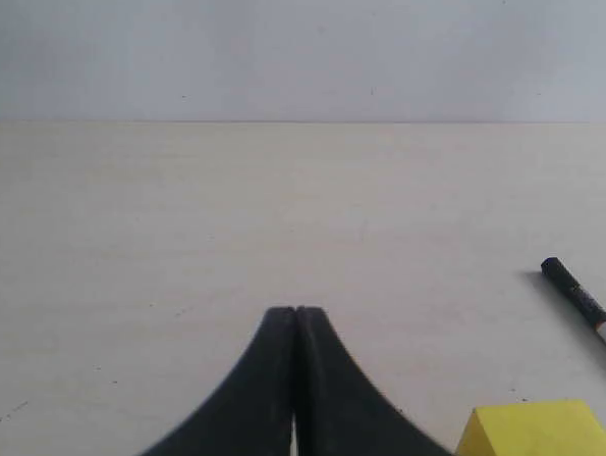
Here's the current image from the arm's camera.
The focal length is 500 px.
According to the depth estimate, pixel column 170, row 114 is 62 cm from the camera.
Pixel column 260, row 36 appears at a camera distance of 57 cm.
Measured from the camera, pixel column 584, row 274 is 43 cm away.
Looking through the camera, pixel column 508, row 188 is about 54 cm away.
